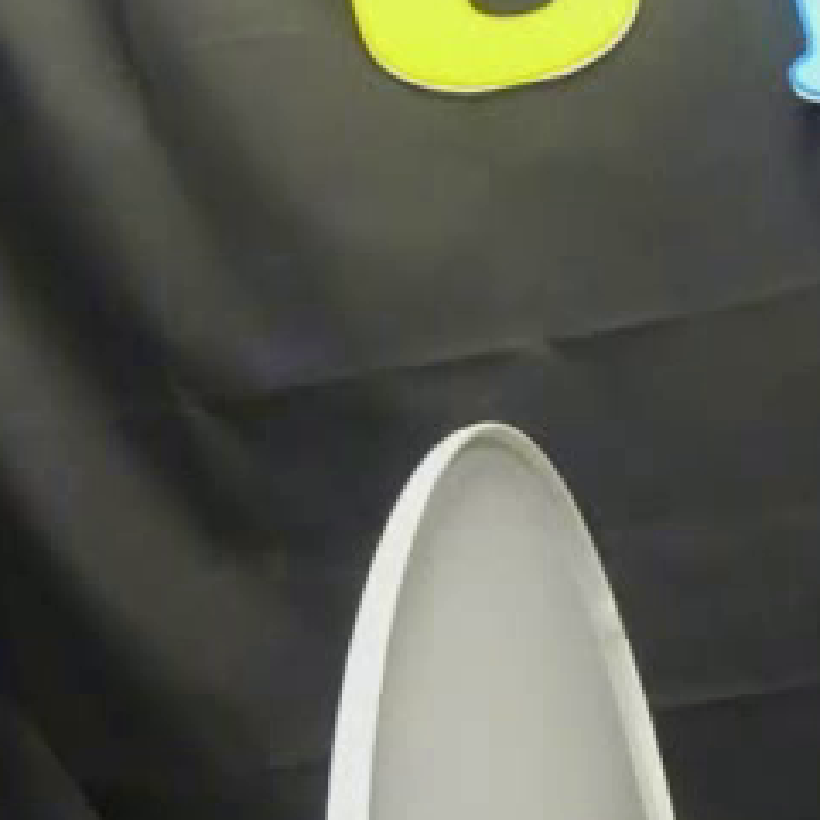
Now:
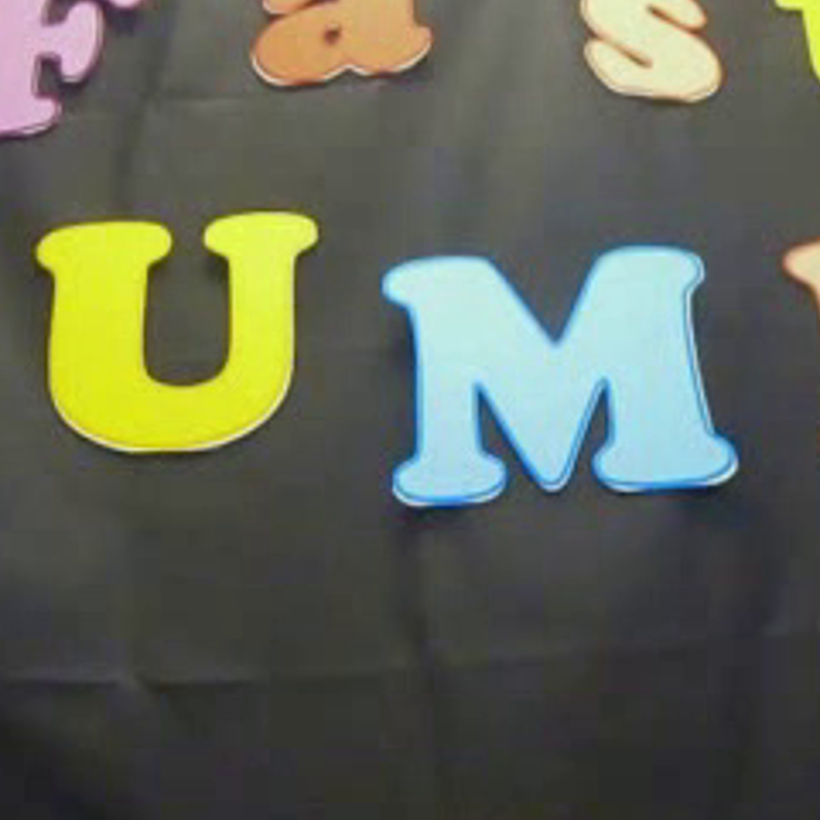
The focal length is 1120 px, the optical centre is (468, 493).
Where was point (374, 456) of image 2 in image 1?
[759, 57]
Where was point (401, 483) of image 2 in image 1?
[800, 80]
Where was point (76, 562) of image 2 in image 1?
[445, 220]
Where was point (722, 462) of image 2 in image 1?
out of view
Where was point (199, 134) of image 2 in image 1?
out of view
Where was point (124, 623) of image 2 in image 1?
[527, 282]
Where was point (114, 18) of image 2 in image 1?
out of view
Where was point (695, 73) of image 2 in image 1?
out of view
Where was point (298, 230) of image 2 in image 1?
out of view
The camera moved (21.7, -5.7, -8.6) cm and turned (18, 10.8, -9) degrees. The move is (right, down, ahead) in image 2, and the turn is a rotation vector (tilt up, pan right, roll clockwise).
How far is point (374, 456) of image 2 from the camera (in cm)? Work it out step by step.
In image 1: (759, 57)
Lens distortion: too large to triangulate
Estimated depth ≈ 112.5 cm
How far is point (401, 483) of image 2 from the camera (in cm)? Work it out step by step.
In image 1: (800, 80)
Lens distortion: too large to triangulate
Estimated depth ≈ 111.7 cm
